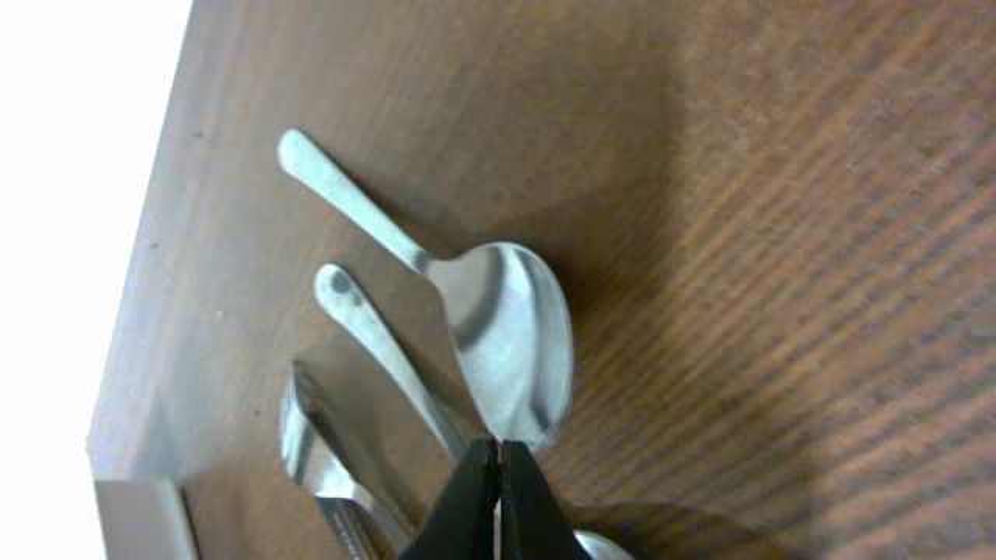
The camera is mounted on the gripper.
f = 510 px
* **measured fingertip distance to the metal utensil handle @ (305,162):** 17 centimetres.
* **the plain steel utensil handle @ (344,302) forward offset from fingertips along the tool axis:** 10 centimetres.
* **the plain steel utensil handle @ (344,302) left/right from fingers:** Left by 6 centimetres.
